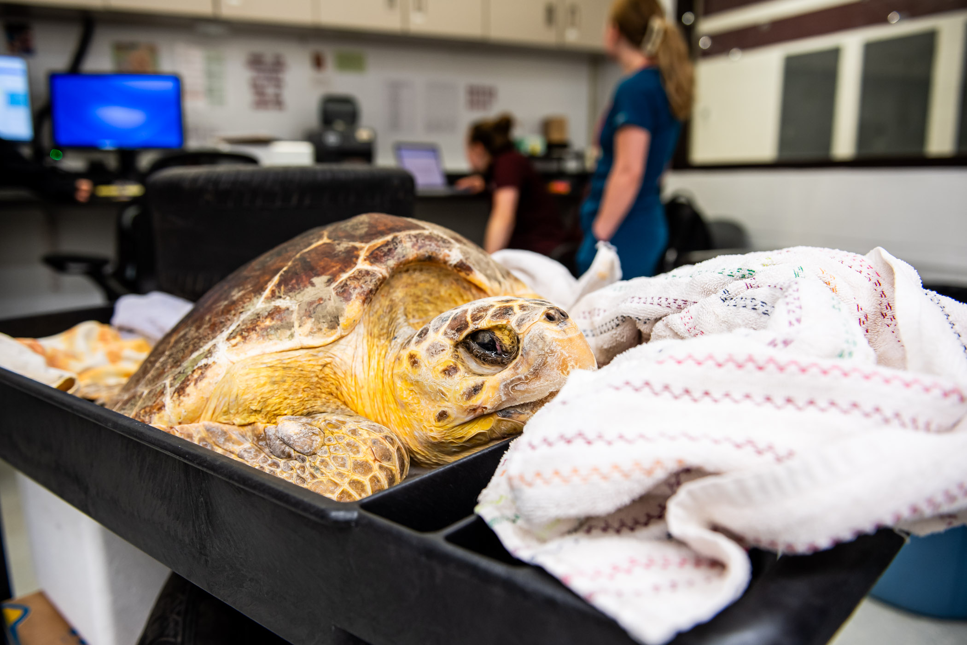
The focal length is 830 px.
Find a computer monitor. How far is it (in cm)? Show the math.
Location: (116, 110)
Endpoints: (50, 108), (181, 114)
Size in the image = √((181 − 50)² + (114 − 108)²) = 131 px
Real size ≈ 49.6 cm
Depth = focal length × real size / size in the image = 830 × 49.6 / 131 = 314.3 cm
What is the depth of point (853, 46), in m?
2.981
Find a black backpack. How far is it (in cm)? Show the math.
Location: (683, 231)
Endpoints: (676, 266), (689, 197)
Size in the image = √((689 − 676)² + (266 − 197)²) = 70 px
Real size ≈ 24.6 cm
Depth = focal length × real size / size in the image = 830 × 24.6 / 70 = 291.7 cm
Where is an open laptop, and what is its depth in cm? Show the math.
Location: (424, 167)
Endpoints: (400, 142), (449, 193)
Size in the image = √((449 − 400)² + (193 − 142)²) = 71 px
Real size ≈ 31.9 cm
Depth = focal length × real size / size in the image = 830 × 31.9 / 71 = 372.9 cm
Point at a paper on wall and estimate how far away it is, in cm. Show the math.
Location: (267, 80)
Endpoints: (262, 51), (270, 109)
Size in the image = √((270 − 262)² + (109 − 51)²) = 59 px
Real size ≈ 25.3 cm
Depth = focal length × real size / size in the image = 830 × 25.3 / 59 = 355.9 cm
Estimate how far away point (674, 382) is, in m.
1.022
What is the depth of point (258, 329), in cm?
122.4
